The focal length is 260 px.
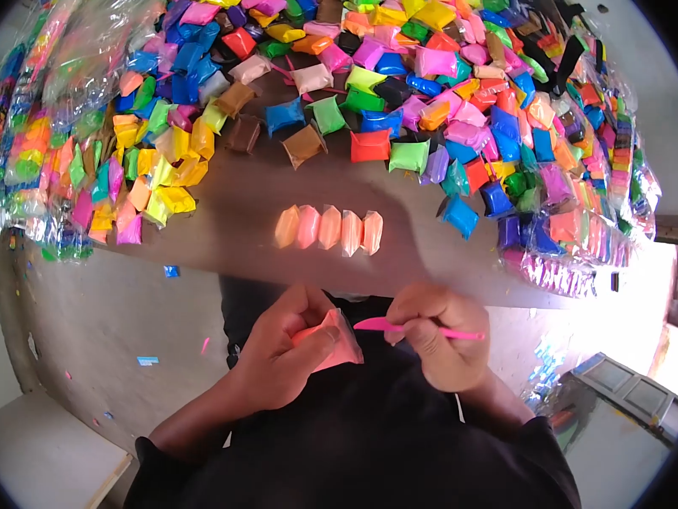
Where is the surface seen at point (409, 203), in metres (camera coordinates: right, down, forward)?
(0.103, -0.074, 0.367)

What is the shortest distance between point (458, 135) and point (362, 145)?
0.150 metres

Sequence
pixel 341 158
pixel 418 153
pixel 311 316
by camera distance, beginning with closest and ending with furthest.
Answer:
pixel 311 316 < pixel 418 153 < pixel 341 158

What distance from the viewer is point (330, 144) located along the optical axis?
0.347 metres

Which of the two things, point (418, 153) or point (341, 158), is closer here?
point (418, 153)

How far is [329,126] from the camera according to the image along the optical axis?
0.327 metres

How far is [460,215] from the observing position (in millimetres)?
352

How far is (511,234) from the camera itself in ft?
1.177

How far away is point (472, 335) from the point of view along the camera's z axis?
0.178m

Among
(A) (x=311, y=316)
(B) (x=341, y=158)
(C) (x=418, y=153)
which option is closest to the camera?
(A) (x=311, y=316)

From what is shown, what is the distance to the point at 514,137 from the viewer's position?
0.317 m

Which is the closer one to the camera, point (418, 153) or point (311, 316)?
point (311, 316)

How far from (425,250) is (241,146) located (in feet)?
1.008

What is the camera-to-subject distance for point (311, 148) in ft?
1.088

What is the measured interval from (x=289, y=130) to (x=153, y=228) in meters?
0.271

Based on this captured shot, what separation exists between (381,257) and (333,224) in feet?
0.329

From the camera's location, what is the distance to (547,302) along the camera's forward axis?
407 millimetres

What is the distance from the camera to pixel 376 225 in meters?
0.316

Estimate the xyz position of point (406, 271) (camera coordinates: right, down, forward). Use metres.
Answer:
(0.100, 0.024, 0.377)

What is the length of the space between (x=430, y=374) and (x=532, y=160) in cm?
38.9

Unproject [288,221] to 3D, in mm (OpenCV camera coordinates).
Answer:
(-61, -41, 313)

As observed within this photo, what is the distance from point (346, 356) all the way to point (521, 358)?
1.488 m
